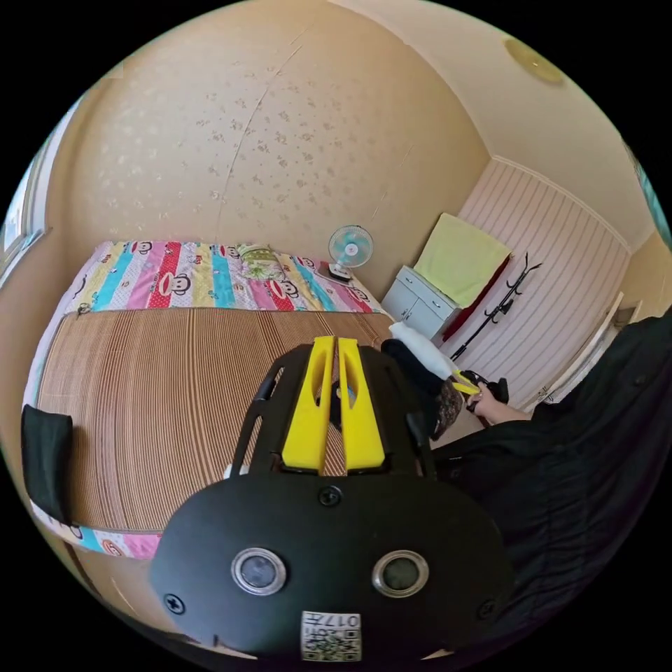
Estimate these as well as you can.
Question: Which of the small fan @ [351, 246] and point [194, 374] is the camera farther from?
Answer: The small fan @ [351, 246].

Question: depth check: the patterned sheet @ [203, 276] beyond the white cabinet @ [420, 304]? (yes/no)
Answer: No.

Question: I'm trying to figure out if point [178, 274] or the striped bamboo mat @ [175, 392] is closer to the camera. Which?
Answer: The striped bamboo mat @ [175, 392].

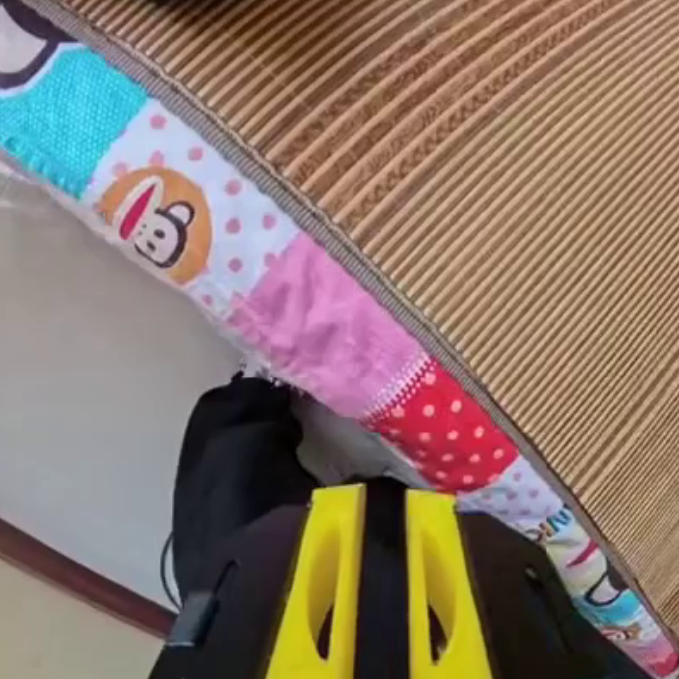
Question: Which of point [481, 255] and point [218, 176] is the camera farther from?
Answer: Point [481, 255].

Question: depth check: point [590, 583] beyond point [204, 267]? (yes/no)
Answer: Yes.

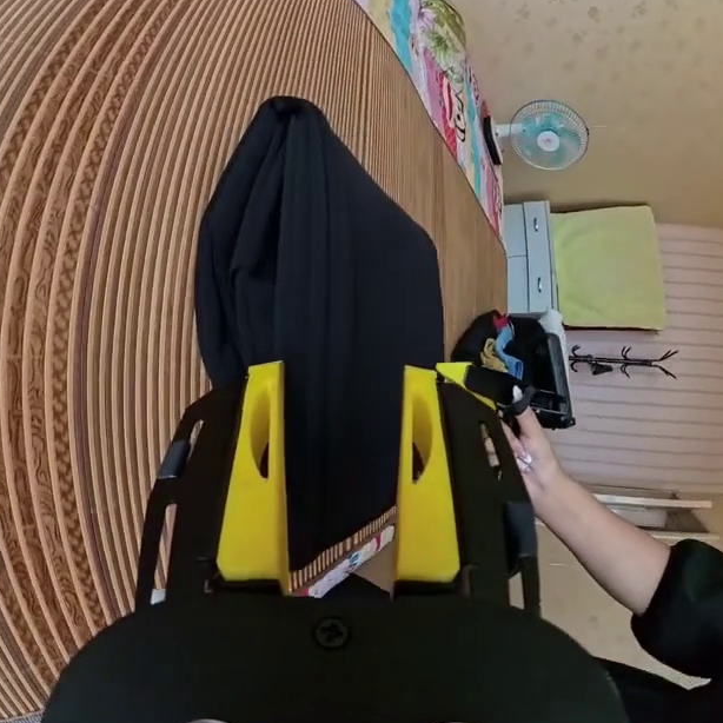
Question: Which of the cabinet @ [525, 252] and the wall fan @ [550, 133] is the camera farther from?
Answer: The cabinet.

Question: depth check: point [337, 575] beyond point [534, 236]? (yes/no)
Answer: No.

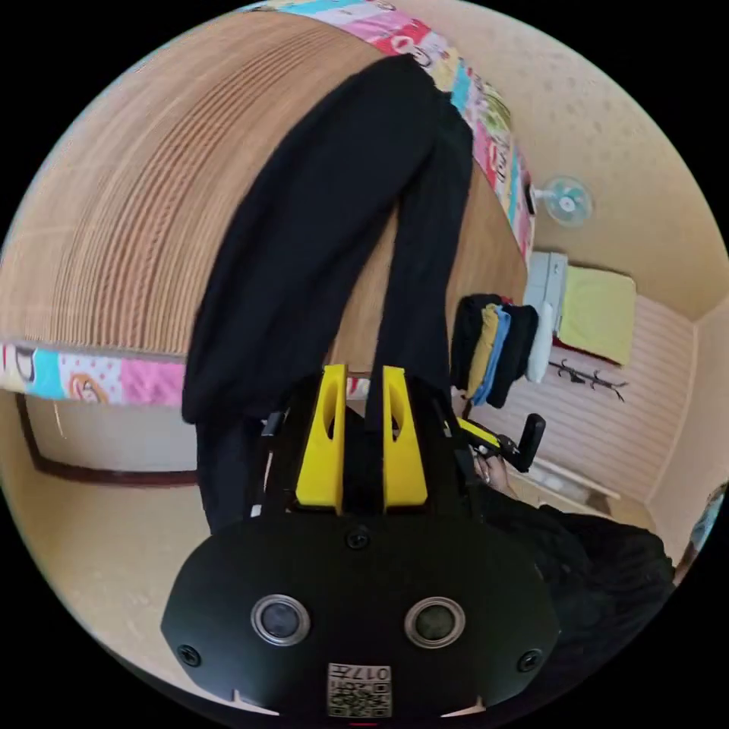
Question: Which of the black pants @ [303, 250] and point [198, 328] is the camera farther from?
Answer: The black pants @ [303, 250].

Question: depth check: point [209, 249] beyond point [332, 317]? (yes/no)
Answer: No.

